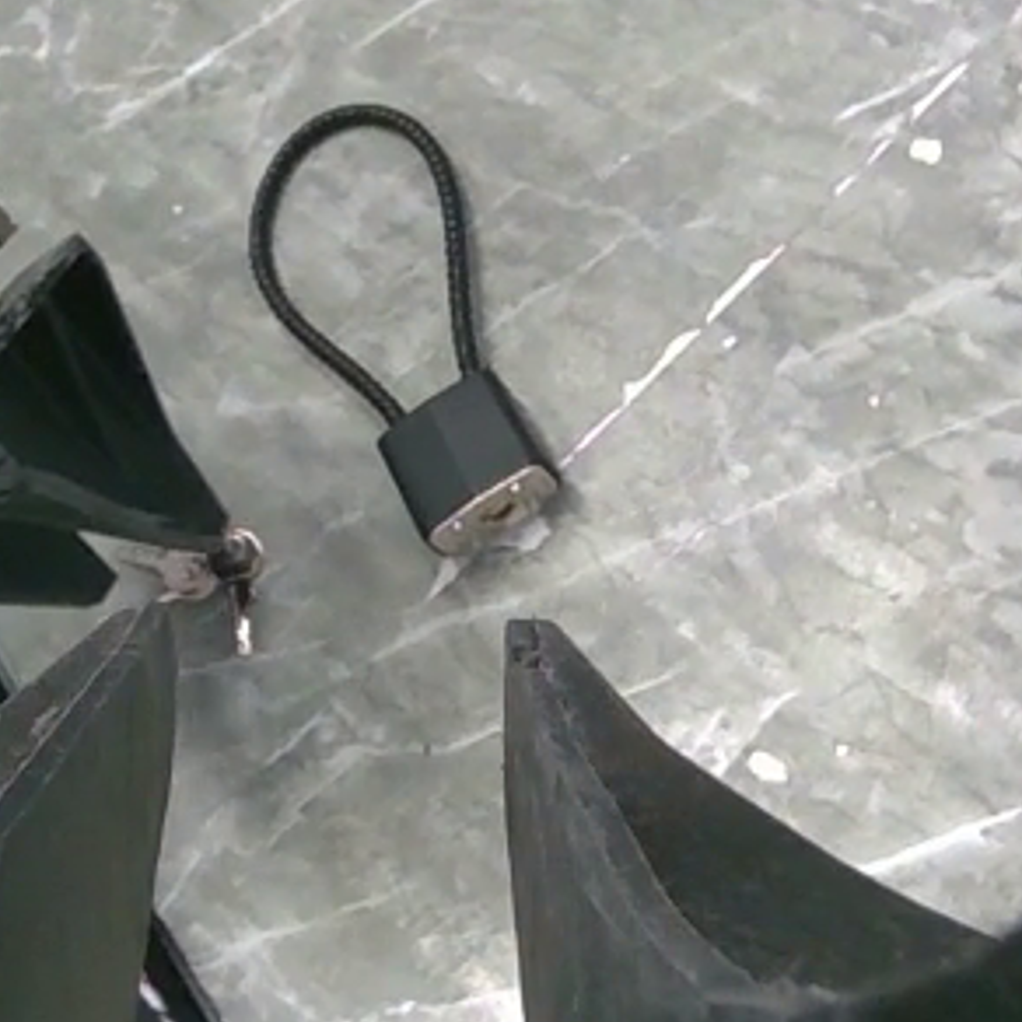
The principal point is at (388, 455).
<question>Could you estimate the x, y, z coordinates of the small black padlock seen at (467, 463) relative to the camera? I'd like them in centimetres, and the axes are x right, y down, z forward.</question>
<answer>1.8, 0.2, 34.7</answer>
